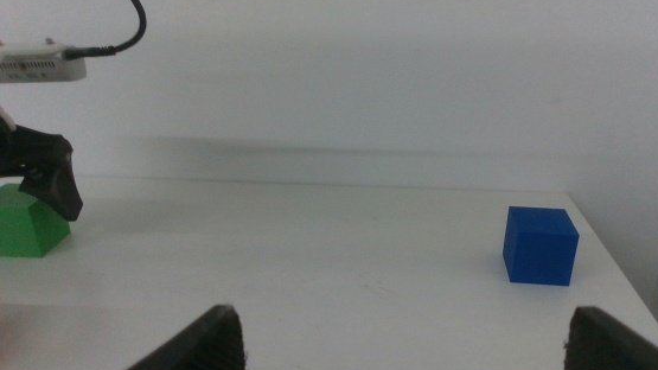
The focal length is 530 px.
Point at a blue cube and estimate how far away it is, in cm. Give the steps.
Location: (540, 246)
Endpoints: (538, 284), (543, 207)
Size in pixels = sqrt((543 - 538)^2 + (284 - 207)^2) = 77 px
Actual size ≈ 7.3 cm
Distance = focal length * actual size / size in pixels = 530 * 7.3 / 77 = 50.2 cm
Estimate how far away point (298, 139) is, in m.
0.669
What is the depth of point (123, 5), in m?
0.606
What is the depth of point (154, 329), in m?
0.405
